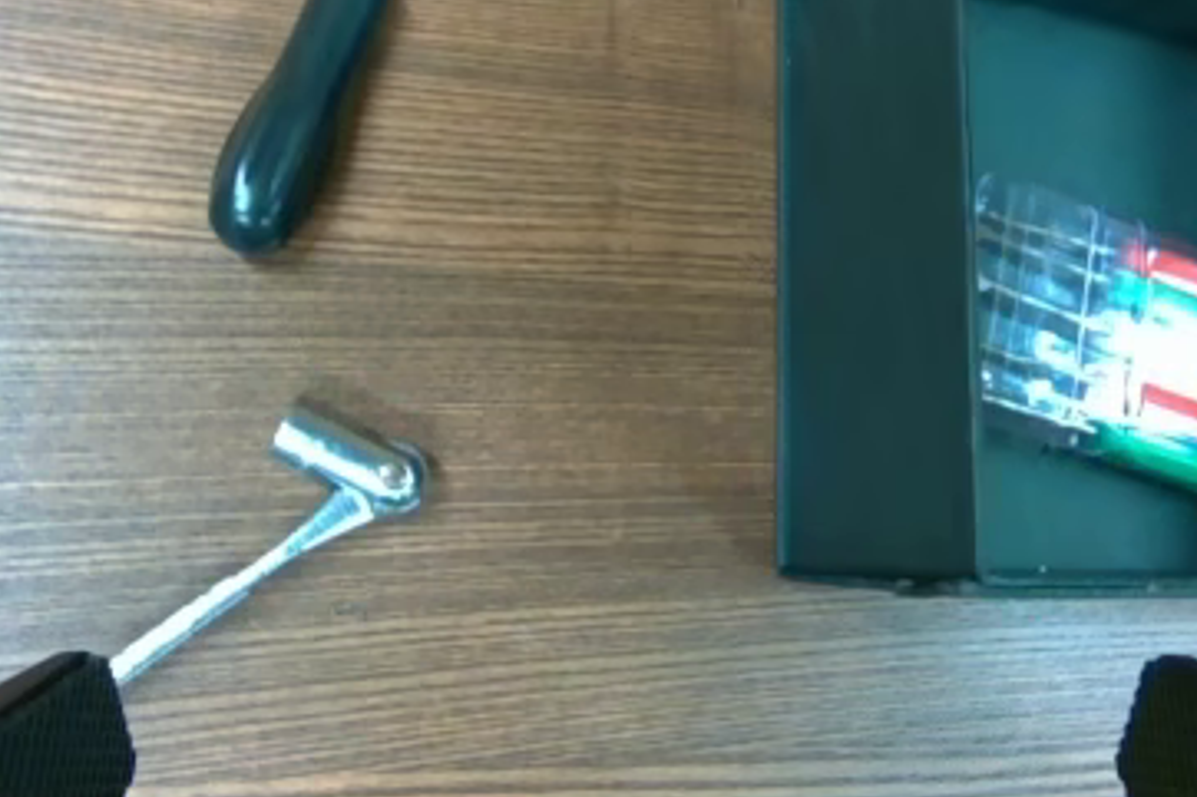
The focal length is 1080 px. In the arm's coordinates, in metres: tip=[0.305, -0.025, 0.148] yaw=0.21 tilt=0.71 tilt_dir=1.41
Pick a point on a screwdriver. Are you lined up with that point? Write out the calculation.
Screwdriver: pixel (282, 143)
Where the gripper would land if lowered straight down: (415, 604)
Gap right in the picture ≈ -0.036 m
Gap up in the picture ≈ 0.101 m
Picture right, in the arm's axes = (cos(yaw), sin(yaw)) = (cos(0.21), sin(0.21)) = (0.978, 0.208)
Picture up, in the arm's axes = (-sin(yaw), cos(yaw)) = (-0.208, 0.978)
Move = gap right * picture right + gap up * picture up = -0.036 * (0.978, 0.208) + 0.101 * (-0.208, 0.978) = (-0.056, 0.091) m
New position = tip + move = (0.305, -0.025) + (-0.056, 0.091) = (0.249, 0.066) m
Distance to move = sqrt((-0.056)^2 + 0.091^2) = 0.107 m
Lined up (within 0.02 m)? 0.107 >= 0.02, so no
